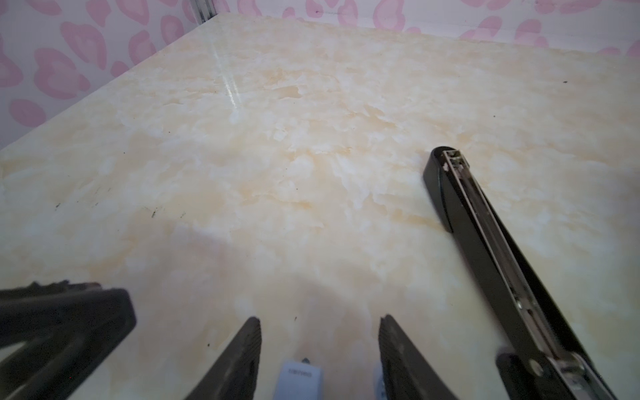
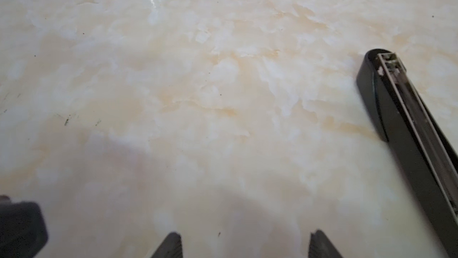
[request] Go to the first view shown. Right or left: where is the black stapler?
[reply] right
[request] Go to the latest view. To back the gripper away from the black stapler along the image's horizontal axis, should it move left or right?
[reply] left
